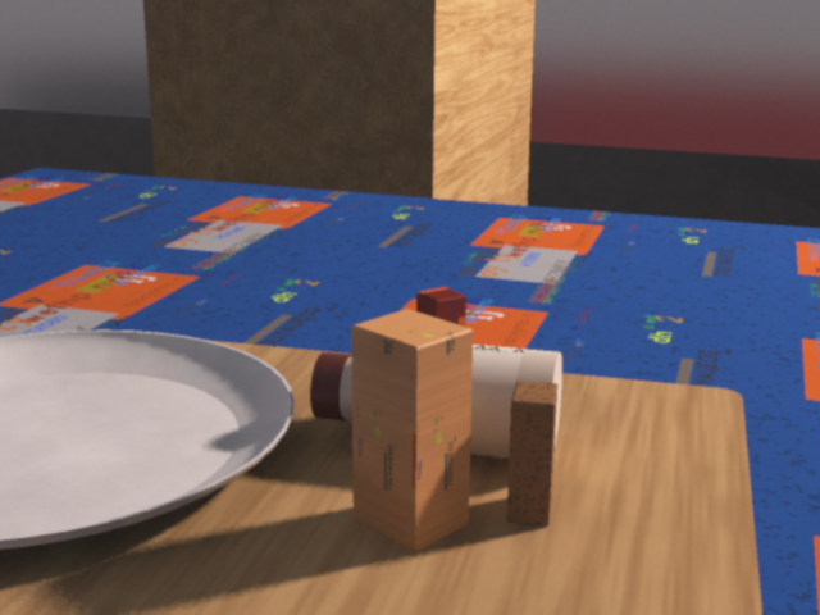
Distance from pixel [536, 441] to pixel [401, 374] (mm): 62
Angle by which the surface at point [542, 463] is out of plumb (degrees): 0
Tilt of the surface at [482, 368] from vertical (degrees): 57
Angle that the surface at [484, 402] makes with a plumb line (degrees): 21
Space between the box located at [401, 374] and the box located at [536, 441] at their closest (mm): 15
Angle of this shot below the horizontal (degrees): 18
